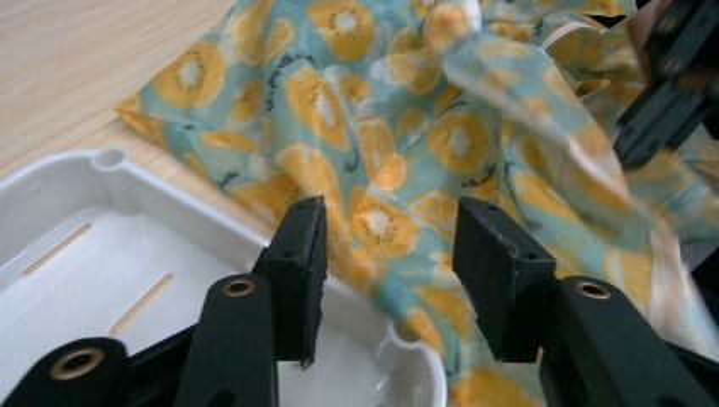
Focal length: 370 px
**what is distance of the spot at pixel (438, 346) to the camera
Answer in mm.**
roughly 144 mm

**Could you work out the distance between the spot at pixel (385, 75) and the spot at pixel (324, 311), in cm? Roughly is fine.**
roughly 16 cm

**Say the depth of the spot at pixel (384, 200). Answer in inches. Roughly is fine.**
roughly 8 in

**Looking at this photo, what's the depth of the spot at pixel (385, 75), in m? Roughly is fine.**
roughly 0.24 m

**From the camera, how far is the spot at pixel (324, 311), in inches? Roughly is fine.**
roughly 7 in

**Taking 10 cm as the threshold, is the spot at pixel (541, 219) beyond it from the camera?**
yes

